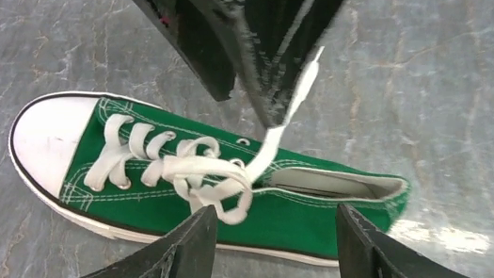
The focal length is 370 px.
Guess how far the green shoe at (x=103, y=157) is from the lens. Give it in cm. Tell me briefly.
Its depth is about 21.8 cm.

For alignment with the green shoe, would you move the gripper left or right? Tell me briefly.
Left!

